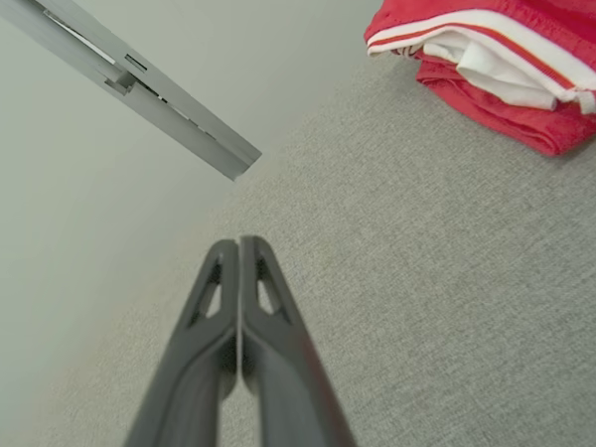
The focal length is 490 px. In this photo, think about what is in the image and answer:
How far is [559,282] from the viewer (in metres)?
0.198

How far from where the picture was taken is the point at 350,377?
239 mm

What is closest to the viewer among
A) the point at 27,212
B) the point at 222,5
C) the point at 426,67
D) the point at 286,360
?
the point at 286,360

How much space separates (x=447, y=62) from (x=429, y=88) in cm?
4.2

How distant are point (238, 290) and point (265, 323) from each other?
0.010 m

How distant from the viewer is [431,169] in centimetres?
27.7

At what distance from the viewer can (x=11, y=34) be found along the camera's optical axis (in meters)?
0.647

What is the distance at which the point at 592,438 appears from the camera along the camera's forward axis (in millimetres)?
166

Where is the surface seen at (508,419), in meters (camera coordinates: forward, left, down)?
(0.185, -0.073, 0.069)

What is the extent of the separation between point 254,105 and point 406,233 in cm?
54.6

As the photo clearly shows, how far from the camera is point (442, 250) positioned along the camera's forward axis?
0.242 metres

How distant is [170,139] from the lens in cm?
78.2

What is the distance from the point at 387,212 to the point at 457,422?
119mm

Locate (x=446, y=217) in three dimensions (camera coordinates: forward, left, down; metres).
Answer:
(0.251, -0.071, -0.003)

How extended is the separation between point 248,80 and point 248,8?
0.104 m

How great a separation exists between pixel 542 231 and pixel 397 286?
0.067 meters

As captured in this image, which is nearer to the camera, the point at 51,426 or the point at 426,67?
the point at 426,67

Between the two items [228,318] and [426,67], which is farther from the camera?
[426,67]

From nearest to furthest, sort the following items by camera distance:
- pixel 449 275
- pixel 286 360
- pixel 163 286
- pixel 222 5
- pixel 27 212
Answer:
pixel 286 360
pixel 449 275
pixel 163 286
pixel 222 5
pixel 27 212

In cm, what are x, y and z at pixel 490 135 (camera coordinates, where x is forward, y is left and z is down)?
(26.1, -9.5, -4.4)

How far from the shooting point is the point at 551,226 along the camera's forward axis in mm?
211

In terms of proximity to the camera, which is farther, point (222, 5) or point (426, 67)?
point (222, 5)

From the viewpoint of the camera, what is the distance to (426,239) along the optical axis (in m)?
0.253
